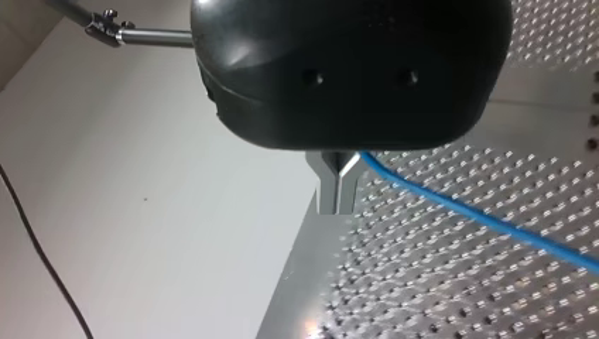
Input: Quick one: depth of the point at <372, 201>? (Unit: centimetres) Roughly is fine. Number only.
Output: 45
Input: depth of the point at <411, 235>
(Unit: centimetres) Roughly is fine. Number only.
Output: 42
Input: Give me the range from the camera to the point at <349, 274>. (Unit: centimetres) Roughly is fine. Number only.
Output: 41
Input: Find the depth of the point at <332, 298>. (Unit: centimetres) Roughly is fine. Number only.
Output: 40
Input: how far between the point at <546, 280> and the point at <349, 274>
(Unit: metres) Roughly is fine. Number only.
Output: 0.17
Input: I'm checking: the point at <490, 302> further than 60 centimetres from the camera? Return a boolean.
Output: false
